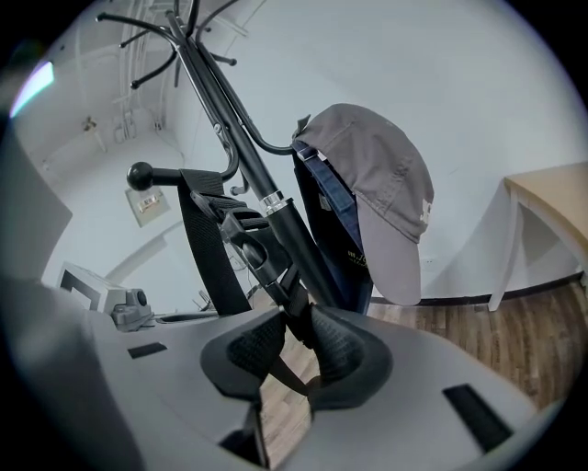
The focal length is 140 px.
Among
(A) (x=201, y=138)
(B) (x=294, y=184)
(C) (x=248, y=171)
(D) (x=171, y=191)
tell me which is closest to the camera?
(C) (x=248, y=171)

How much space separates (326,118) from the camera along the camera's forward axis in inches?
5.41

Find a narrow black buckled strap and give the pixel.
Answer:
(267, 261)

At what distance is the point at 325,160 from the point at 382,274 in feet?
0.485

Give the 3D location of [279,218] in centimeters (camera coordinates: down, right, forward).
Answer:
(-2.4, -2.1, 18.1)

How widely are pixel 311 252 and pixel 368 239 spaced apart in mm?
83

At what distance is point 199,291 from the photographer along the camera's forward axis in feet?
6.054

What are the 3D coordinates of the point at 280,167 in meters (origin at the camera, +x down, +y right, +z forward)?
(-0.434, -0.094, 0.817)

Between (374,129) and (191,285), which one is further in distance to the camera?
(191,285)

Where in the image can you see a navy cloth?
[332,221]

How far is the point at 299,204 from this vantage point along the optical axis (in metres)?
0.889

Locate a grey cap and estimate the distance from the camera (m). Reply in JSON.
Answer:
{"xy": [377, 175], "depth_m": 0.128}

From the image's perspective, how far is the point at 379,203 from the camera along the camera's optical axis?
5.23 inches

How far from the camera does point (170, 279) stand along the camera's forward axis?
1.577m

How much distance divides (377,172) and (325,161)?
0.192ft

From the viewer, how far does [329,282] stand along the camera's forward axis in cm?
21.2

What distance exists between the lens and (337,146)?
13.3 centimetres

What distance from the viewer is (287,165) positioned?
2.564 ft

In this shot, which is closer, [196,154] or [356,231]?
[356,231]

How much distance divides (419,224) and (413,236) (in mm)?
15
